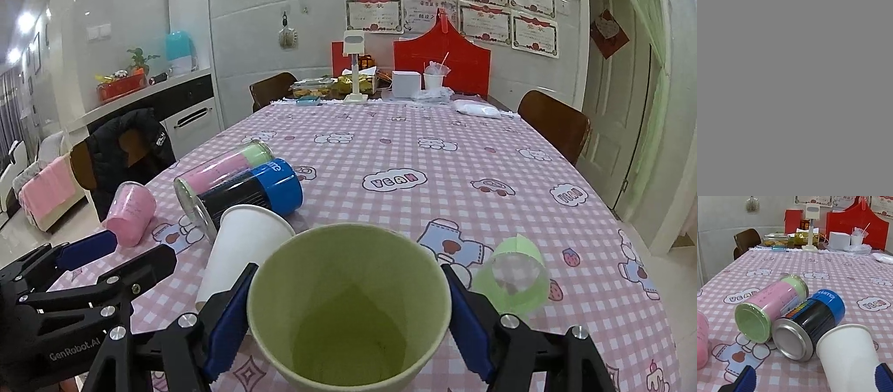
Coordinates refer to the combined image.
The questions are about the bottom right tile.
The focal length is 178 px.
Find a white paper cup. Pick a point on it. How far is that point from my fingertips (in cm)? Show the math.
Where the fingertips would meet: at (814, 365), depth ≈ 13.1 cm
White paper cup: at (849, 369), depth ≈ 16.7 cm
Forward = object depth − fingertip depth = 16.7 − 13.1 = 3.6 cm
Right of the fingertips ≈ 3.5 cm
Down from the fingertips ≈ 1.4 cm
Total distance = √(forward² + right² + down²) = √(3.6² + 3.5² + 1.4²) = 5.2 cm
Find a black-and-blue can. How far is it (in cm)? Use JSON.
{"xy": [810, 325], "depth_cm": 21.4}
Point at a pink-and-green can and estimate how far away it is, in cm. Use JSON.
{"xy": [770, 311], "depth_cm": 23.7}
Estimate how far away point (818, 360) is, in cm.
24.6
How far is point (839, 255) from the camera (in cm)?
78.2
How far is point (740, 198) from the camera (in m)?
1.036
